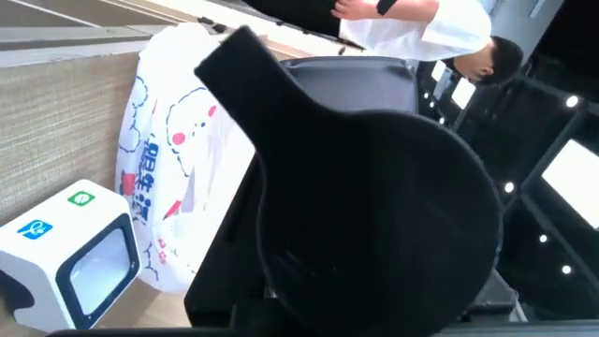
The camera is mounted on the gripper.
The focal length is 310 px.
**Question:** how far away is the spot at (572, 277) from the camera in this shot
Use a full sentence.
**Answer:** The estimated depth of the spot at (572, 277) from the camera is 96.1 in.

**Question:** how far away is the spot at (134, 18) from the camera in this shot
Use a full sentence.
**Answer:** The estimated depth of the spot at (134, 18) from the camera is 29.4 in.

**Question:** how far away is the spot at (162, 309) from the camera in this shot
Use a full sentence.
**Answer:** The estimated depth of the spot at (162, 309) from the camera is 21.8 in.

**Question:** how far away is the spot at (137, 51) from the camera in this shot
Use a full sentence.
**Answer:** The estimated depth of the spot at (137, 51) from the camera is 12.5 in.

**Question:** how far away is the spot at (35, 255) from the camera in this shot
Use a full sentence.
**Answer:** The estimated depth of the spot at (35, 255) from the camera is 9.1 in.

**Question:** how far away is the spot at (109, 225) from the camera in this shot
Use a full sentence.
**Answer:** The estimated depth of the spot at (109, 225) from the camera is 11.1 in.

